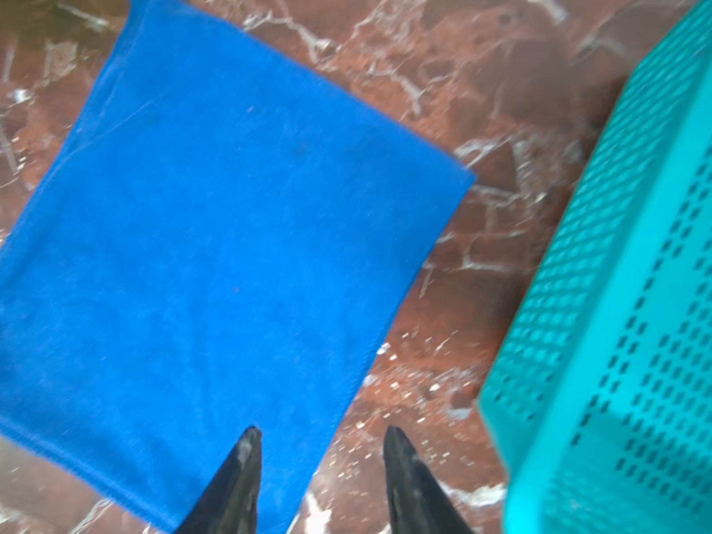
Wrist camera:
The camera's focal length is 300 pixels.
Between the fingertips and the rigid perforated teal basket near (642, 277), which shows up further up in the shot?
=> The rigid perforated teal basket near (642, 277)
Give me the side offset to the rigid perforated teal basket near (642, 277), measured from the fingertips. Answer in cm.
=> 13.4 cm right
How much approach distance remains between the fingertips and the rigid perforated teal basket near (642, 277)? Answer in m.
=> Approx. 0.046 m
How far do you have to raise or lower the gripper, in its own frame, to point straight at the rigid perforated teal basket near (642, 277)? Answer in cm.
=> 2.9 cm up
